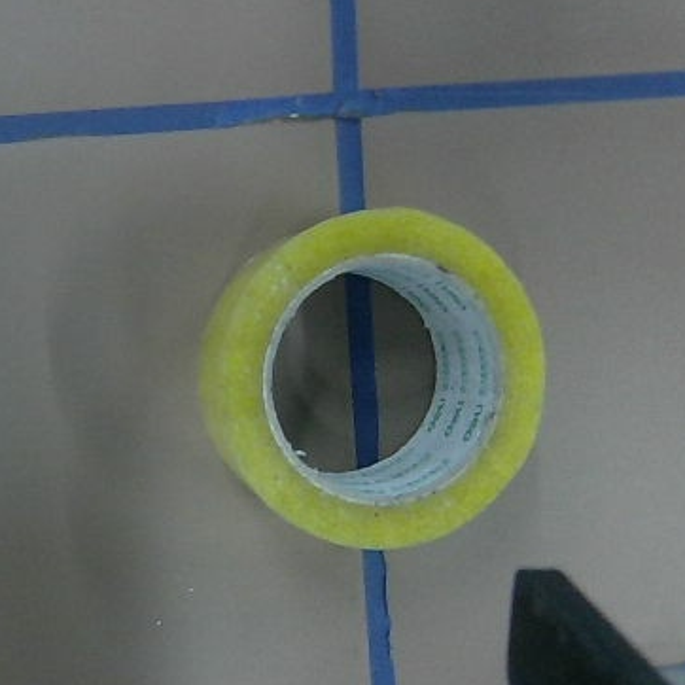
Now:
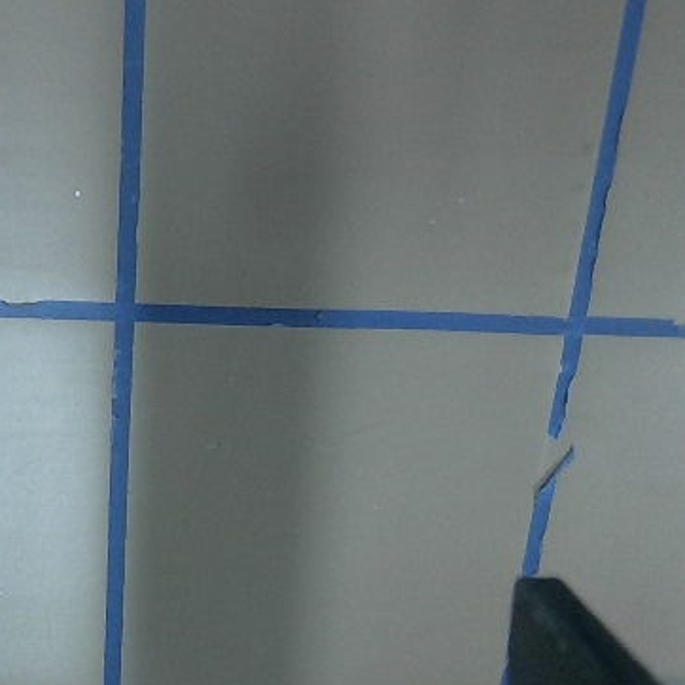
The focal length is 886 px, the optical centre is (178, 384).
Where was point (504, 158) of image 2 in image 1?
[237, 524]
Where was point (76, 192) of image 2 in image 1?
out of view
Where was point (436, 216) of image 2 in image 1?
[164, 613]
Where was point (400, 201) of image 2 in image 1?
[111, 602]
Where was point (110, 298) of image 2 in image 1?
out of view
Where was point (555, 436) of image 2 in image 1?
out of view
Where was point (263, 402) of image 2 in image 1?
out of view
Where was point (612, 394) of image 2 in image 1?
out of view
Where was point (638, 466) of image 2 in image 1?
out of view
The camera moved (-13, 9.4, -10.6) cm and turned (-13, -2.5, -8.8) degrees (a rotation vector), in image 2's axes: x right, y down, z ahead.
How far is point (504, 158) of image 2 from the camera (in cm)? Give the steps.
In image 1: (237, 524)
Lens distortion: small
Without the rotation = (237, 524) rotated by (13, 2.5, 8.8) degrees = (269, 333)
Disparity in x = 269 - 504 = -235 px
Pixels from centre = 269 - 178 = 91 px
Depth = (focal length · move right - pixels from centre · move ahead) / disparity = (886 · (-13) - 91 · (-10.6)) / (-235) = (-11518 - (-964.6)) / (-235) = -10553.4 / (-235) = 44.9 cm
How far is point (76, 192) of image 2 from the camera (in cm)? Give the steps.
In image 1: out of view, so can't triangulate
Depth by eye ≈ 44.0 cm
